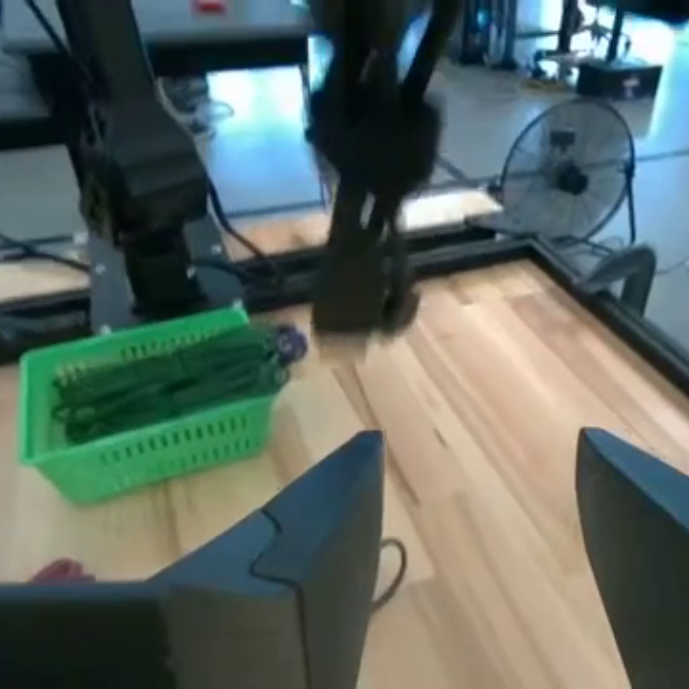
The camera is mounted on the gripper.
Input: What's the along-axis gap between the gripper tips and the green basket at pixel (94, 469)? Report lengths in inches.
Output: 8.8 in.
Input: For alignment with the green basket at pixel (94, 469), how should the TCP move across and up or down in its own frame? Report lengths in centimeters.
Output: Left: 20.9 cm, down: 14.2 cm.
